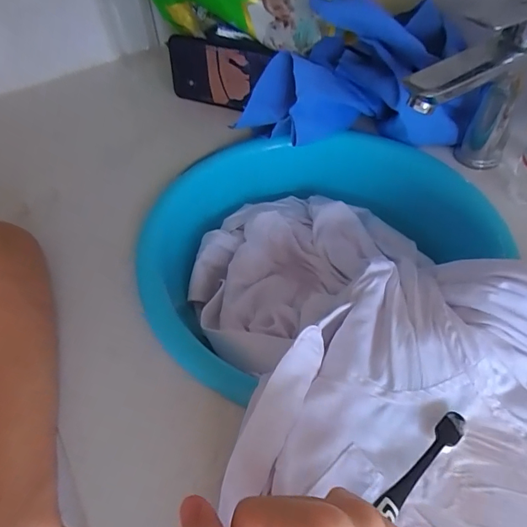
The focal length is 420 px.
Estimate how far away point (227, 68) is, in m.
0.529
